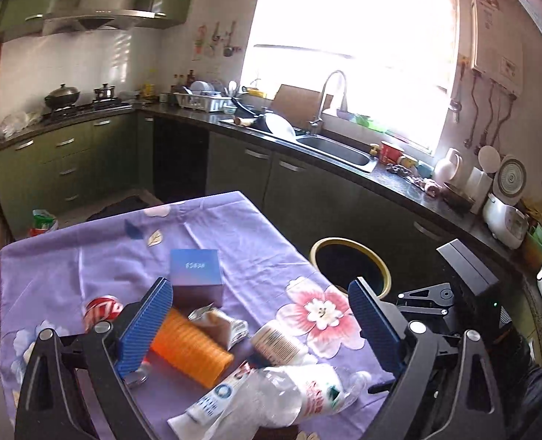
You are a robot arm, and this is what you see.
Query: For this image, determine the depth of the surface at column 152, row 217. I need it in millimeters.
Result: 435 mm
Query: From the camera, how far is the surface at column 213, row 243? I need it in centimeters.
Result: 43.8 cm
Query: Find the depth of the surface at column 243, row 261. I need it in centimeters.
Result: 41.5 cm
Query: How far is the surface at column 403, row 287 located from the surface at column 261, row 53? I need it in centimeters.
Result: 177.6 cm
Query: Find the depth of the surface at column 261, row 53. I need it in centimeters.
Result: 139.1 cm
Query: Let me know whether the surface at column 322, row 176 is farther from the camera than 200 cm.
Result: no
